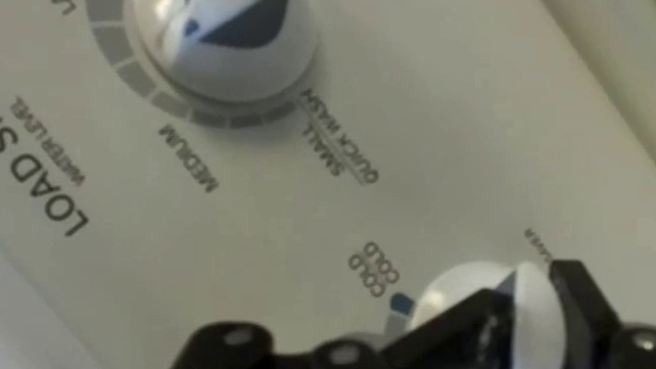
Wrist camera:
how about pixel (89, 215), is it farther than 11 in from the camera no
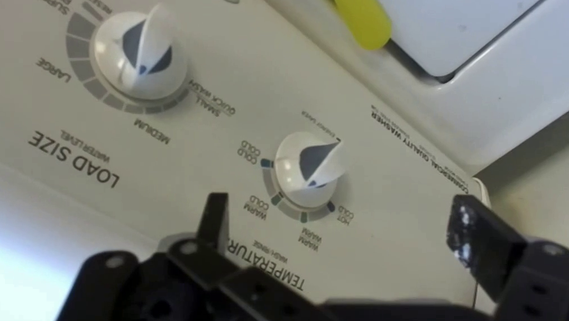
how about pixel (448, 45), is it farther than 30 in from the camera no
